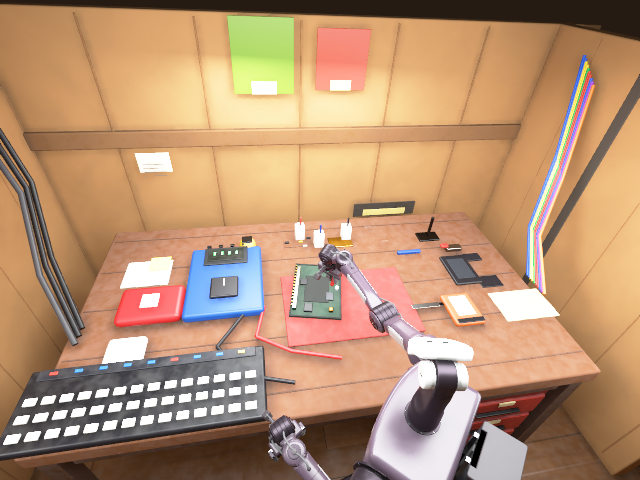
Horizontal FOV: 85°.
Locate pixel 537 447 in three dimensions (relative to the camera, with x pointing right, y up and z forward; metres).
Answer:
(1.215, -1.159, 1.955)

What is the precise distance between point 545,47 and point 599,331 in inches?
64.16

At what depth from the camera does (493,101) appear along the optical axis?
2197 mm

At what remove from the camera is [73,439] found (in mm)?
1135

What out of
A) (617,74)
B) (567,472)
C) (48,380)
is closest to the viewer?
(48,380)

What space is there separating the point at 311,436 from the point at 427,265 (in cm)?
114.6

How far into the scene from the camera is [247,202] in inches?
92.62

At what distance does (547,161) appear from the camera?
2.12 m

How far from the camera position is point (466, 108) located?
86.43 inches

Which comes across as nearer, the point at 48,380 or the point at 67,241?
the point at 48,380

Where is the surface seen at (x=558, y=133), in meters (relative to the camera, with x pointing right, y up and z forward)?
(1.387, 0.619, 2.034)

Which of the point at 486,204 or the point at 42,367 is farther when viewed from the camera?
the point at 486,204

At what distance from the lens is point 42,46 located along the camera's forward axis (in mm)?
1640

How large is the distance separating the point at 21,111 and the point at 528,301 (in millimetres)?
2743

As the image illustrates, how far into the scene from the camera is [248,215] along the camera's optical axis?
2.42 metres

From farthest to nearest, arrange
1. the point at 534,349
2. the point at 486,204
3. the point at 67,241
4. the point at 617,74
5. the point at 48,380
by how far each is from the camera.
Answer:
the point at 486,204 > the point at 67,241 > the point at 617,74 > the point at 534,349 > the point at 48,380

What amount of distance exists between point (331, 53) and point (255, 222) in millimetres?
1179

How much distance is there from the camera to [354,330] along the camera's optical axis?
1.55m

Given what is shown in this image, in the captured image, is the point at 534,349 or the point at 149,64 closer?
the point at 534,349

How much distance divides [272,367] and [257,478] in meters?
0.80

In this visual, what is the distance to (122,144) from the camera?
6.414 feet

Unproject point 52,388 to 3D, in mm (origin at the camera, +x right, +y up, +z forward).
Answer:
(-965, -536, 1262)

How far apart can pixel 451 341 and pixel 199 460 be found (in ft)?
5.57
